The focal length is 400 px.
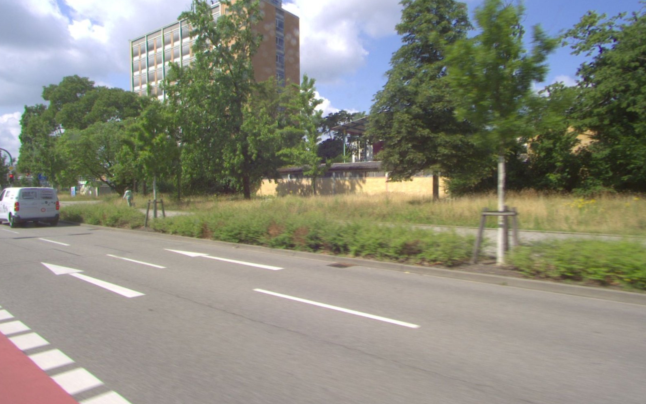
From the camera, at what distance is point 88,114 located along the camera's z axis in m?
62.9

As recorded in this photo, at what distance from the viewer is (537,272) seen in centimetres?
693

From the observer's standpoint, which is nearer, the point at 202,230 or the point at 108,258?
the point at 108,258

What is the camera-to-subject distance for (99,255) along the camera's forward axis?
10130 mm

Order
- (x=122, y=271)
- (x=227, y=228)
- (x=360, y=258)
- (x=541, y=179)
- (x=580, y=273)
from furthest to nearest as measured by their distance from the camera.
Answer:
(x=541, y=179), (x=227, y=228), (x=360, y=258), (x=122, y=271), (x=580, y=273)

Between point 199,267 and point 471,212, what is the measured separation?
36.3 feet

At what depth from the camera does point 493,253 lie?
8899mm

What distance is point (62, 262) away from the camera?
920cm

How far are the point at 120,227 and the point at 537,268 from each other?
633 inches

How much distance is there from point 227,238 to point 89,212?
11540 mm

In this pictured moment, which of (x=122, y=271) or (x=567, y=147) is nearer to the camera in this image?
(x=122, y=271)

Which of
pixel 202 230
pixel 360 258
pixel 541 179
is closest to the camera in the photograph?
pixel 360 258

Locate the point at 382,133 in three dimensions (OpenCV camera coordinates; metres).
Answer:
(3.29, -3.65, 21.89)

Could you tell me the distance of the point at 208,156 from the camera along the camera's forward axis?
1118 inches

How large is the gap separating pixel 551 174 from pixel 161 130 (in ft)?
72.0

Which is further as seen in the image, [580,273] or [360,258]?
[360,258]

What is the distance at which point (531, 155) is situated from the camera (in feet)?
79.3

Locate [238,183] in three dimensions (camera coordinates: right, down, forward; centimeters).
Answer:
(-897, -183, 4187)

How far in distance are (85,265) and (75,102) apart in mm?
79252

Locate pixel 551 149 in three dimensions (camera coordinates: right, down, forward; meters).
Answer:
(13.50, -3.02, 23.61)

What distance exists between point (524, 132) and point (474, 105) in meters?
1.03

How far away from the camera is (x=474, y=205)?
1713 centimetres

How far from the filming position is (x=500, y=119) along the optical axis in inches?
285
